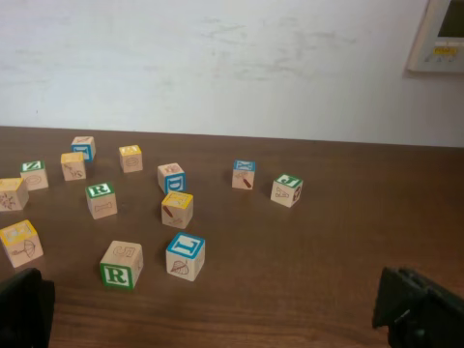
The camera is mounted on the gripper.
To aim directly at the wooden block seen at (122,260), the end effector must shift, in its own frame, down.
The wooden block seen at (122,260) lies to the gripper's left.
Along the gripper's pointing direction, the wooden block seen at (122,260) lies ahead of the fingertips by 15.6 centimeters.
